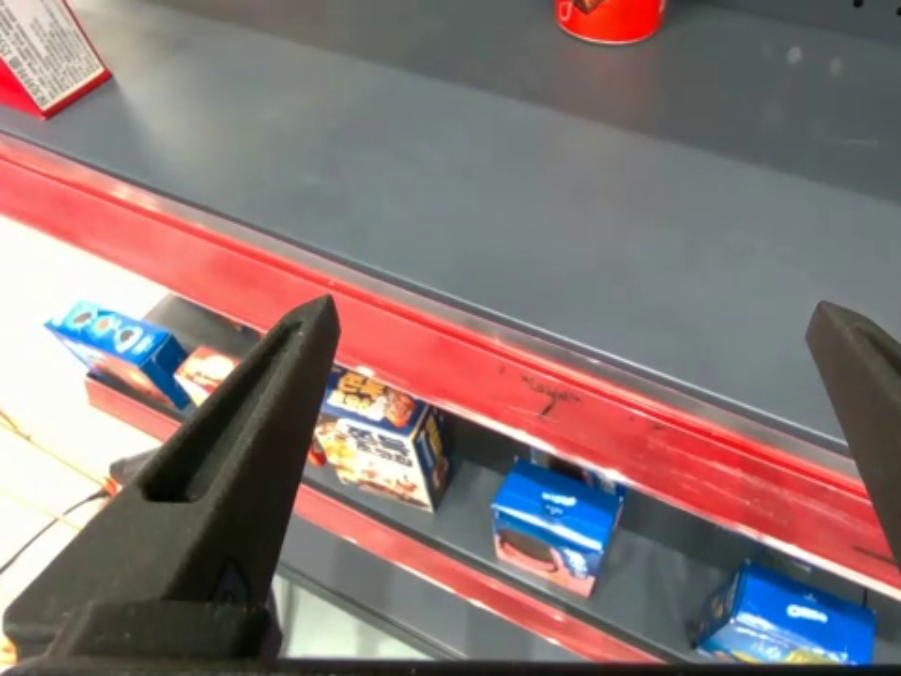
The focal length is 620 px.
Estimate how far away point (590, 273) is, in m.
0.28
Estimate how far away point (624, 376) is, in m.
0.26
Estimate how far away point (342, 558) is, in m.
0.97
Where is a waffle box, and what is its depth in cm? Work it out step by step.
Pixel: (126, 348)
Edge pixels: (56, 319), (174, 371)
Size in pixels = √((174 − 56)² + (371 − 319)²) = 129 px
Real size ≈ 14.0 cm
Depth = focal length × real size ÷ size in pixels = 620 × 14.0 ÷ 129 = 67.3 cm
